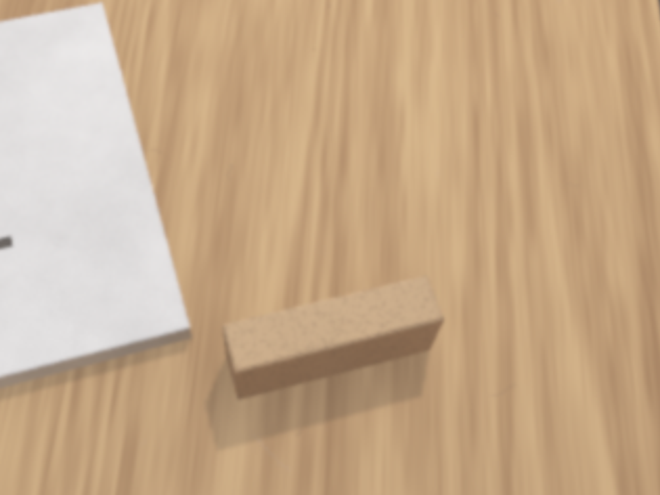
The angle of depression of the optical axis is 60°.
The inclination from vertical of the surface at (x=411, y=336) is 1°.
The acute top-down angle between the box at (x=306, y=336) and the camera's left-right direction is 17°.
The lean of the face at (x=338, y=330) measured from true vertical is 89°.
